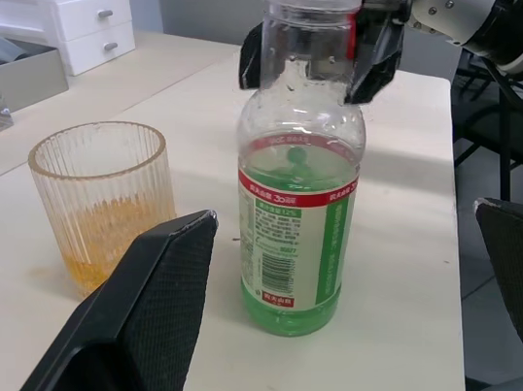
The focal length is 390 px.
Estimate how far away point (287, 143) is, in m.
0.177
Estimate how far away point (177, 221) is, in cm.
8.9
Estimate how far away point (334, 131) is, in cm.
17.7
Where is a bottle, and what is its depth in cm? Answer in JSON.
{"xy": [301, 139], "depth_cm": 17.6}
